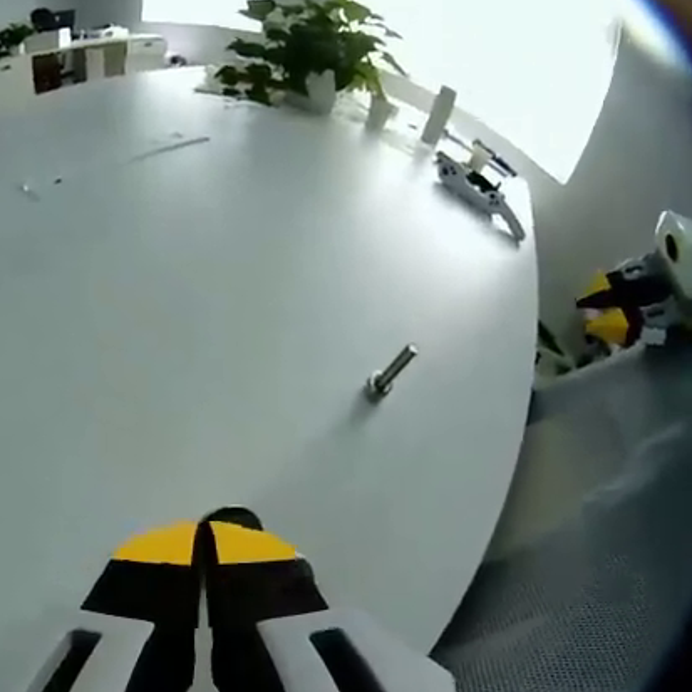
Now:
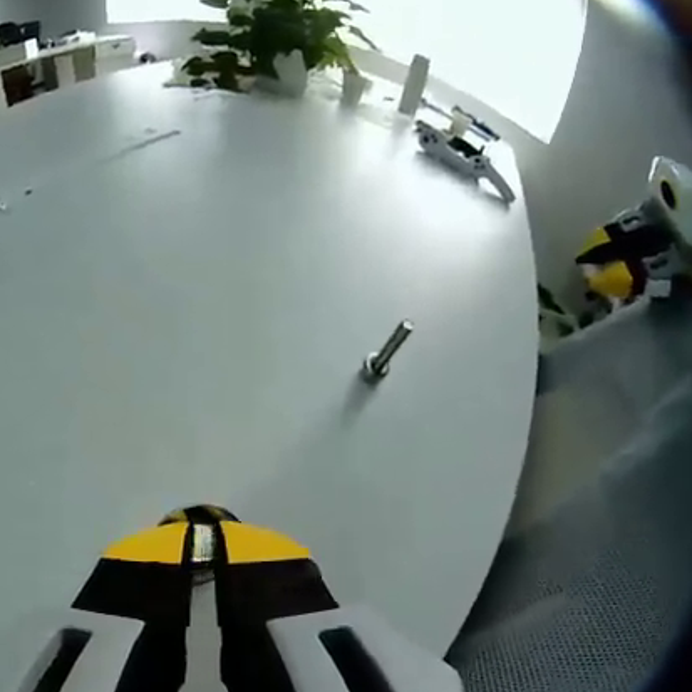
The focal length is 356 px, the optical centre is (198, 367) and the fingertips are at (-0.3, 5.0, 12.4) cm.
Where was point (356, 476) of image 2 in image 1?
[353, 487]
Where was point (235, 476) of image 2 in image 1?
[240, 482]
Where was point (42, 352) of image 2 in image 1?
[60, 343]
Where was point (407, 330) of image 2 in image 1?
[412, 354]
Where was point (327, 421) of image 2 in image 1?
[330, 434]
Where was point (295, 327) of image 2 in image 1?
[307, 341]
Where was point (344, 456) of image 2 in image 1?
[344, 469]
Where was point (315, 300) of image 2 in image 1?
[327, 317]
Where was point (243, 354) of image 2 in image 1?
[256, 363]
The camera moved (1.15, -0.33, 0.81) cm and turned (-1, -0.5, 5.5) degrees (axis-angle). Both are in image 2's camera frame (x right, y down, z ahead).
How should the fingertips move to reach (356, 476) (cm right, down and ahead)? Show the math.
Match in image 1: (353, 487)
Lens distortion: too large to triangulate
Depth by eye: about 20.2 cm
Right of the camera: about 10.0 cm
Down from the camera: about 6.9 cm
From the fingertips = (right, down, depth) - fingertips = (10.0, 6.9, 20.2) - (-0.3, 5.0, 12.4) = (10.3, 1.9, 7.8) cm
Between the fingers? no
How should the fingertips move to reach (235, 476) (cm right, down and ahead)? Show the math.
Match in image 1: (240, 482)
Lens distortion: small
With the camera's turn undone = (240, 482) rotated by (1, 0.5, -5.5) degrees = (253, 471)
Parallax in x = 253 - 235 = 18 px
Pixels from centre = 253 - 198 = 55 px
Depth = (focal length * move right - pixels from centre * move ahead) / parallax = (356 * 1.15 - 55 * 0.81) / 18 = (409.4 - 44.55) / 18 = 364.85 / 18 = 20.3 cm
Right of the camera: about 2.2 cm
Down from the camera: about 6.4 cm
From the fingertips = (right, down, depth) - fingertips = (2.2, 6.4, 20.3) - (-0.3, 5.0, 12.4) = (2.5, 1.4, 7.9) cm
Between the fingers? no
